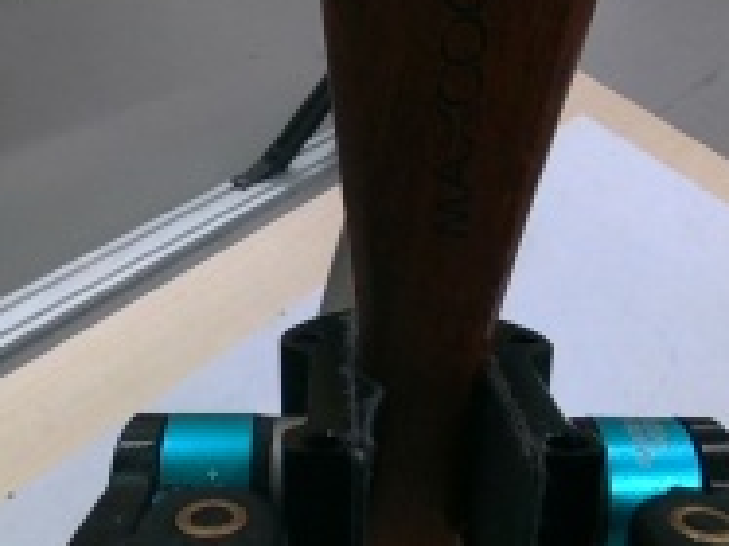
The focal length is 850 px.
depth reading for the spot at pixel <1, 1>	1.83 m
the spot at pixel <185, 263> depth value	1.41 m
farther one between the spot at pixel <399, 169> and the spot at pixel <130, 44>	the spot at pixel <130, 44>
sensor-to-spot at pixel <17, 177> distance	1.47 m
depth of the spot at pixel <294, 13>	2.07 m
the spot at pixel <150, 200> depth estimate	1.51 m
